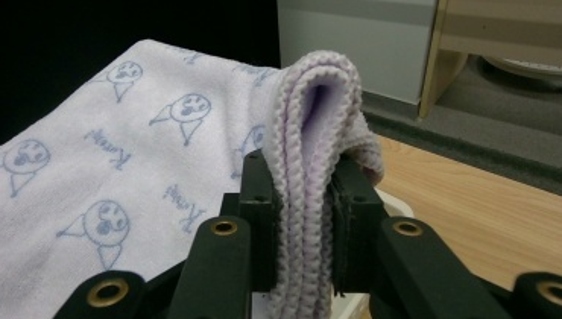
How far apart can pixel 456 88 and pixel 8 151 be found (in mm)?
1764

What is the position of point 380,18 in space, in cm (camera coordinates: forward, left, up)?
(127.5, -38.1, 54.1)

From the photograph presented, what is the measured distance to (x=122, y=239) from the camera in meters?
0.110

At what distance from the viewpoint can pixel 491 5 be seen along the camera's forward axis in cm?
107.9

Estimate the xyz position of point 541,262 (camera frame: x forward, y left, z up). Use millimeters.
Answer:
(316, -241, -95)

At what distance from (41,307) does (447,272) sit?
12.3 centimetres

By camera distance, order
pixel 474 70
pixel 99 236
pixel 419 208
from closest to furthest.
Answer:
pixel 99 236
pixel 419 208
pixel 474 70

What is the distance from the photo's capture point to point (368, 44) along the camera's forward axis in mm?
1362

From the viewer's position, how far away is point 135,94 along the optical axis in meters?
0.154

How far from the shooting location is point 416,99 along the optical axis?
55.53 inches

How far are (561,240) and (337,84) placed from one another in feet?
1.196

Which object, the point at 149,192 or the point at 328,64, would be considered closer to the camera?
the point at 328,64

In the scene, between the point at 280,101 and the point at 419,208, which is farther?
the point at 419,208

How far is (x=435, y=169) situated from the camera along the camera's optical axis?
42.0 centimetres

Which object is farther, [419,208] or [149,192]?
[419,208]

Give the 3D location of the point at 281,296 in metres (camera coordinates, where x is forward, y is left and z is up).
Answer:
(0.084, 0.000, -0.035)

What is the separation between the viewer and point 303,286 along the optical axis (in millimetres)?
87

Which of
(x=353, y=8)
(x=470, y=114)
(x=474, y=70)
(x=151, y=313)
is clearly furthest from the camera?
(x=474, y=70)

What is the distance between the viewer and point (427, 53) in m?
1.275

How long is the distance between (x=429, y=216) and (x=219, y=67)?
1.004ft

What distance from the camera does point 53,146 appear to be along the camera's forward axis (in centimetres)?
13.9

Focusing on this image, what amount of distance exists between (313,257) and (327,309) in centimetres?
1.6

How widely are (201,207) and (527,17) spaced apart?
51.69 inches
